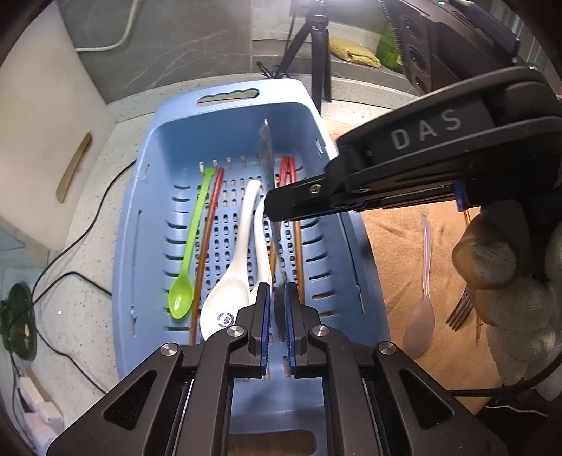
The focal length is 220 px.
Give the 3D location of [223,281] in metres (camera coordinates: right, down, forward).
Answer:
(-0.047, 0.042, 0.182)

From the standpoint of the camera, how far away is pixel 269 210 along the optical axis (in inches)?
4.87

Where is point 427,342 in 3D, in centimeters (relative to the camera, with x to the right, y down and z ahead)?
(14.0, 10.3, 14.8)

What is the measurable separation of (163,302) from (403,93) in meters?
0.55

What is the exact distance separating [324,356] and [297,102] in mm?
224

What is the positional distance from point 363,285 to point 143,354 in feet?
0.54

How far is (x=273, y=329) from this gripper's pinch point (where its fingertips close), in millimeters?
68

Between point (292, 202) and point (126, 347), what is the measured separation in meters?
0.14

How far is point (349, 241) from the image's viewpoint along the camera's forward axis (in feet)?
0.47

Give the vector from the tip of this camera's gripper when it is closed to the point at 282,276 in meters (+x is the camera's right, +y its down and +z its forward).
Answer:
(0.004, 0.005, 0.064)

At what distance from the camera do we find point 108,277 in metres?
0.19

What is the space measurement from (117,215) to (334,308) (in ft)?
0.91

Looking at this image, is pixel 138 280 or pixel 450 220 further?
pixel 450 220

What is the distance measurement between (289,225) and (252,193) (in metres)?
0.05

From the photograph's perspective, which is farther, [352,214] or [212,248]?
[212,248]

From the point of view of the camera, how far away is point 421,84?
9.3 cm

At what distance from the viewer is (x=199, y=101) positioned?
0.21 meters

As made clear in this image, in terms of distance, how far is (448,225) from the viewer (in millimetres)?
208

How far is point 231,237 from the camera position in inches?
8.46

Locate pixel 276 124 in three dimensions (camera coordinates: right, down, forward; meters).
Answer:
(-0.002, -0.122, 0.222)

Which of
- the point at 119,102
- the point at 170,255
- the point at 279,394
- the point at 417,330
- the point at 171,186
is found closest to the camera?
the point at 279,394

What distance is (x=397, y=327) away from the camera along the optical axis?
156 mm

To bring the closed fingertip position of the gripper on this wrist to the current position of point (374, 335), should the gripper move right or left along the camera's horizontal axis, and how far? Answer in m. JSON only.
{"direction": "right", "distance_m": 0.059}

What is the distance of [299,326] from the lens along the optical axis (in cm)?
8.3

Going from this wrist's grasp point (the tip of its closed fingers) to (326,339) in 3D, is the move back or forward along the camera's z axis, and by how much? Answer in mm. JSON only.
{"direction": "back", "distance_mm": 58}

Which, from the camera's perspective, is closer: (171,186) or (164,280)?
(164,280)

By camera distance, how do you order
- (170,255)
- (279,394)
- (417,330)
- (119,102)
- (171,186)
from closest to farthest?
(279,394) → (417,330) → (170,255) → (171,186) → (119,102)
